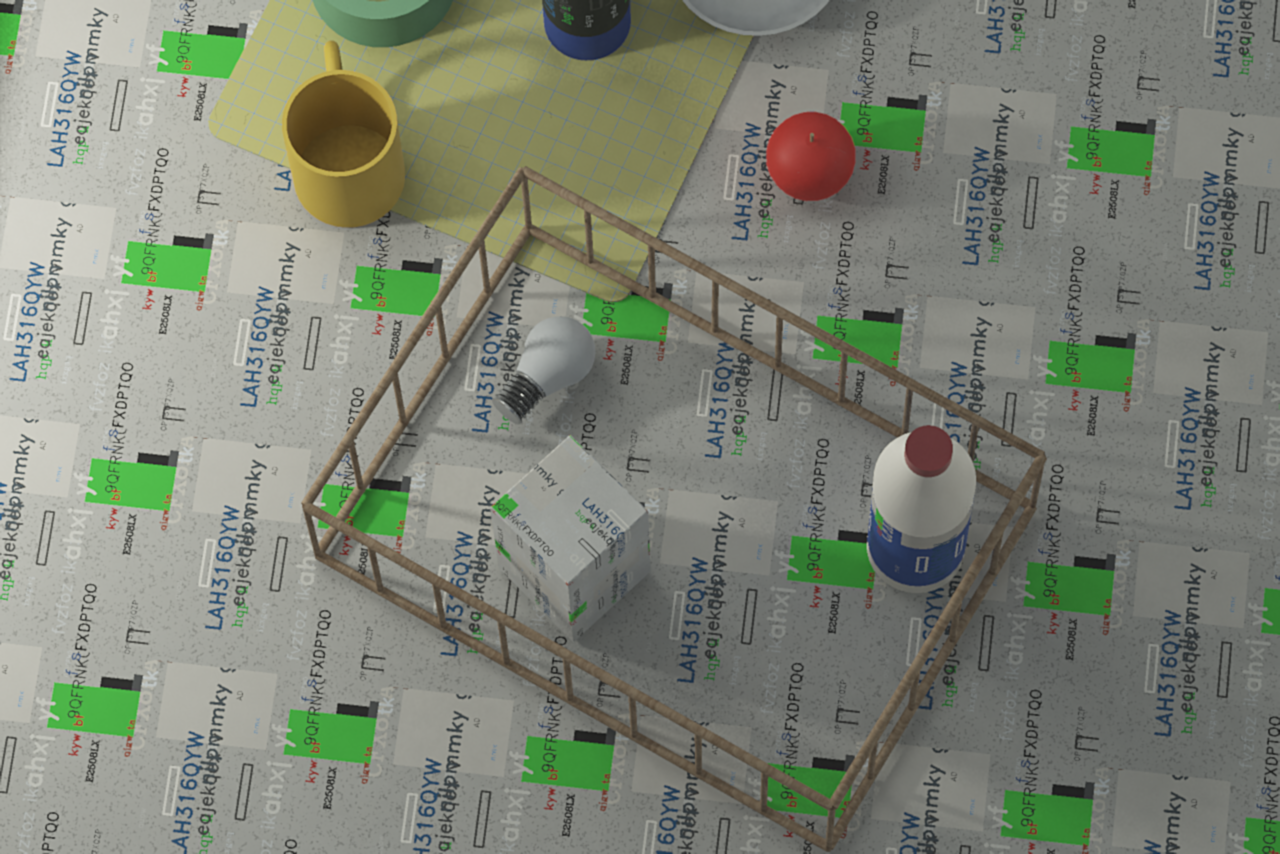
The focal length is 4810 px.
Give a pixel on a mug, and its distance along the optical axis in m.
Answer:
[343, 145], 3.265 m

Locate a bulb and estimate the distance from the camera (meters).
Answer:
(547,365), 3.172 meters

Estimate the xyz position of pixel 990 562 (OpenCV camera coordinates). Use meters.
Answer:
(0.231, 0.089, 3.168)

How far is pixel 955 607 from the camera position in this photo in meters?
3.04

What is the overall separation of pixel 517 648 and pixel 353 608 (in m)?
0.11

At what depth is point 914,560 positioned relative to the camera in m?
3.09

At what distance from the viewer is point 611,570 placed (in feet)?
10.12

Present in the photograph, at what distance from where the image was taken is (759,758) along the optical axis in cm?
312.6

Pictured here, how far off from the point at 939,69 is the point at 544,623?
476 millimetres

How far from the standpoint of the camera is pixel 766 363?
320.6 cm

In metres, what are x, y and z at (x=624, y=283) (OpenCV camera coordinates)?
(-0.010, -0.096, 3.226)

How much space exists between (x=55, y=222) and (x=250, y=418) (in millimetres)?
196

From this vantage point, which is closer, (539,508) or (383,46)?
(539,508)

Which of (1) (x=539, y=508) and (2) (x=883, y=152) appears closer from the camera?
(1) (x=539, y=508)

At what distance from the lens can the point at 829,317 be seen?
3.23 m

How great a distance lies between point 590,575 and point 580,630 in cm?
9.4

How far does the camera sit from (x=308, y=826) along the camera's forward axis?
3.12 m

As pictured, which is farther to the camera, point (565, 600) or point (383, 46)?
point (383, 46)

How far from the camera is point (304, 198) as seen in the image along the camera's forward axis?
3.23 meters
